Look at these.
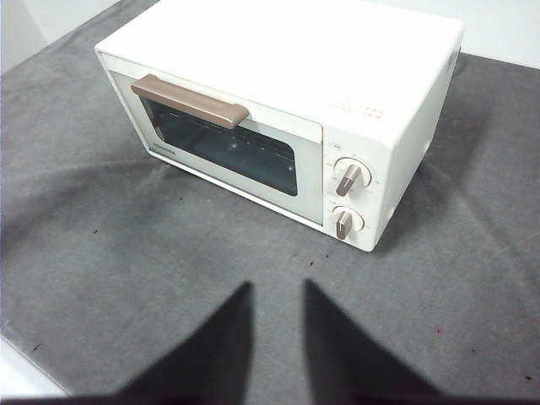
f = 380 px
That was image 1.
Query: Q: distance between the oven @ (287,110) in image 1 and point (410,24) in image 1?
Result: Just about 18.0 centimeters.
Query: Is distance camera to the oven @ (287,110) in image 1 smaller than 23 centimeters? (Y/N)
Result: N
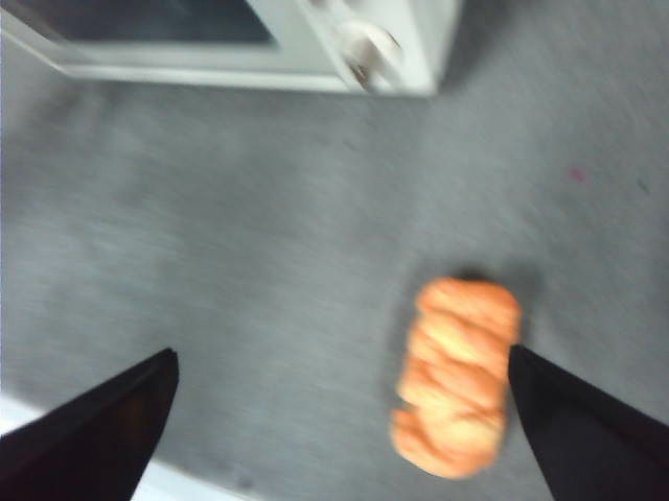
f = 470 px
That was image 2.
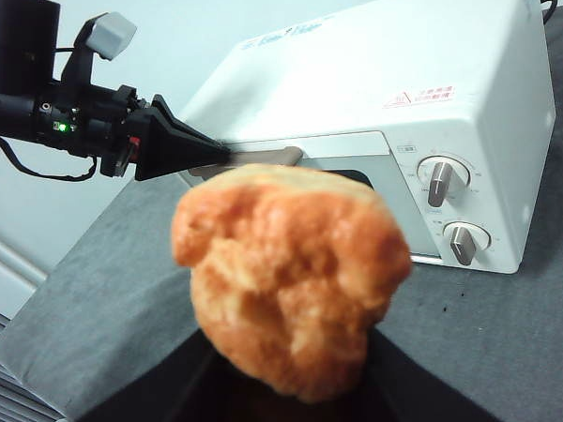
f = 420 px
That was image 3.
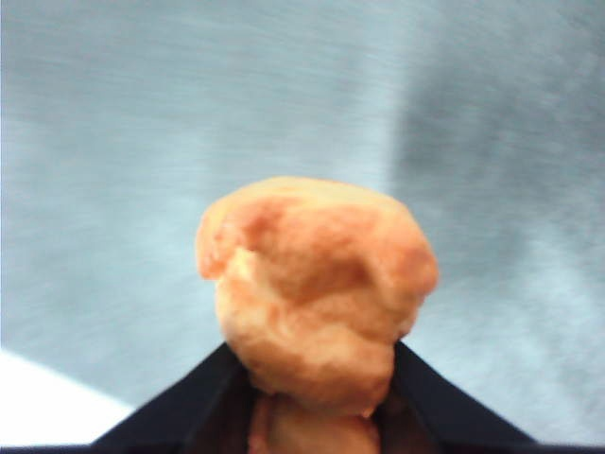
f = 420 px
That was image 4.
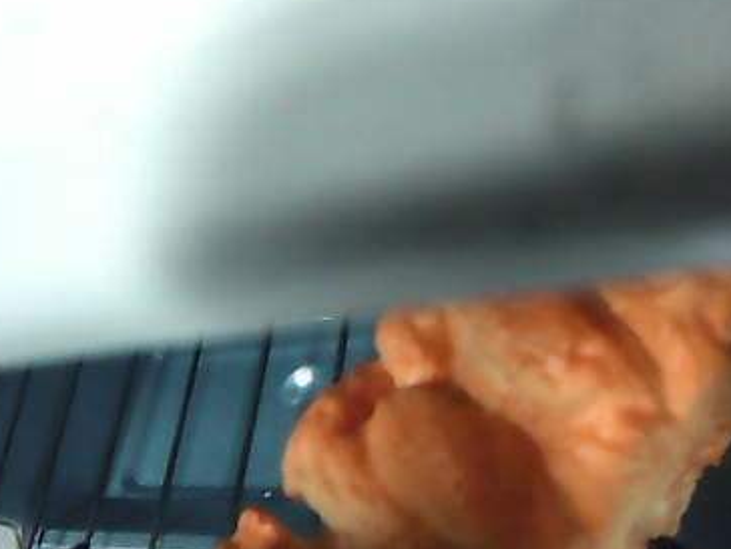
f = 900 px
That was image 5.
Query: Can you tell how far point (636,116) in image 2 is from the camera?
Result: 29.1 centimeters from the camera.
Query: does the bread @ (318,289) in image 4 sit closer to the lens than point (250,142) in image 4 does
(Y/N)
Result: Y
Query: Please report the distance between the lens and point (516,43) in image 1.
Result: I'd estimate 65.2 centimeters.
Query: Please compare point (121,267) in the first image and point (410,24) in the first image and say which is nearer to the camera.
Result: That's point (410,24) in the first image.
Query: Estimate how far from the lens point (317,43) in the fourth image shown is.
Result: The camera is 19.3 centimeters from point (317,43) in the fourth image shown.
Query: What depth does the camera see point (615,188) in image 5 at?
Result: It's about 6.1 centimeters away.
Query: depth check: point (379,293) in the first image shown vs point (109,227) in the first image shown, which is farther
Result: Point (109,227) in the first image shown, by depth.
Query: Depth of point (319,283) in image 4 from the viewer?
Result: I'd estimate 7.7 centimeters.
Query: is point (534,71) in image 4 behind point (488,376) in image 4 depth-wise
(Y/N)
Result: N
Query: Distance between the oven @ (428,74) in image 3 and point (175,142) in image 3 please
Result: 22.3 centimeters or so.
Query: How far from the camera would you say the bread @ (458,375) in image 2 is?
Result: Estimated at 24.8 centimeters.
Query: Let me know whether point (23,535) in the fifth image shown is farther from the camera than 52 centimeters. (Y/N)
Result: N
